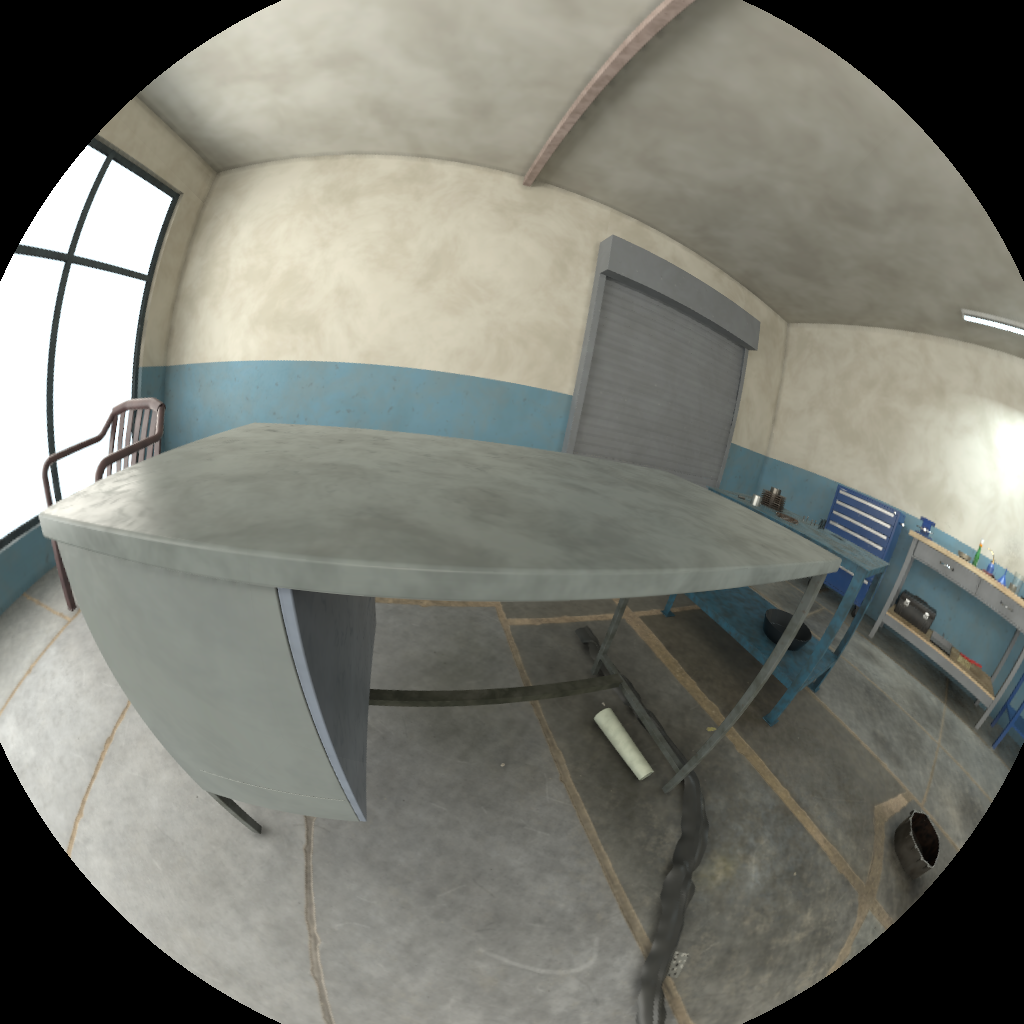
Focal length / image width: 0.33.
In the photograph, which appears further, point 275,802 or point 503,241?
point 503,241

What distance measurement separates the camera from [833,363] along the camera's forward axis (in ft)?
7.03

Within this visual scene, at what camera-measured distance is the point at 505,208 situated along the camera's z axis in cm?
173.2

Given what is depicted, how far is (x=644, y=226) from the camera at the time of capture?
1.97 meters

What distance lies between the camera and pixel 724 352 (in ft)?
8.33

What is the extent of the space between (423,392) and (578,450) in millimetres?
1205

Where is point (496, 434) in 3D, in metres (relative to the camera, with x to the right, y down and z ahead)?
(-0.110, -0.549, 2.353)

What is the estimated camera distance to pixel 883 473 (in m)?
1.72

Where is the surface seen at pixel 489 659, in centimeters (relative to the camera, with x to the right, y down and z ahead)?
(-8.1, 53.4, 114.4)

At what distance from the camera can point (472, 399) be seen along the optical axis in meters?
2.22

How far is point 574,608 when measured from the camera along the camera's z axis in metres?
1.56

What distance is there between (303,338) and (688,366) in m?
3.03

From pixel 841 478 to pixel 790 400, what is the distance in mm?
1095

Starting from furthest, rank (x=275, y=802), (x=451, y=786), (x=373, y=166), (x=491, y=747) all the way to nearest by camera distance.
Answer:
1. (x=373, y=166)
2. (x=491, y=747)
3. (x=451, y=786)
4. (x=275, y=802)

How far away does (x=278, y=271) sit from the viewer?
4.944 ft

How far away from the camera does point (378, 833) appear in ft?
1.55

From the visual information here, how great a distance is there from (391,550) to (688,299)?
2973 millimetres

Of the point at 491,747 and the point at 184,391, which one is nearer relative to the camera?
the point at 491,747

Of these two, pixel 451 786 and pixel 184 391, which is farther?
pixel 184 391

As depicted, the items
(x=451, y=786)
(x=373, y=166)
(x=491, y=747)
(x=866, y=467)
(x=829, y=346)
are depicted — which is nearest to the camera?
(x=451, y=786)

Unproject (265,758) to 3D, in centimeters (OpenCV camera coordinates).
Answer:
(-29.5, 29.5, 25.0)

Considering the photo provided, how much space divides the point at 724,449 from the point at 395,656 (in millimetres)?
3323

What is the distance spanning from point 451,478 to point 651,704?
3.627 feet
